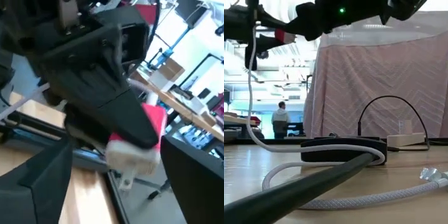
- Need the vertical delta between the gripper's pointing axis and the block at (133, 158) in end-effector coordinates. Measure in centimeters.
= down by 1.2
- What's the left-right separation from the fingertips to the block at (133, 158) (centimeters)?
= right by 0.6
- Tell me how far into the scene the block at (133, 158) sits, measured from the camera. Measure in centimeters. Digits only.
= 11.7
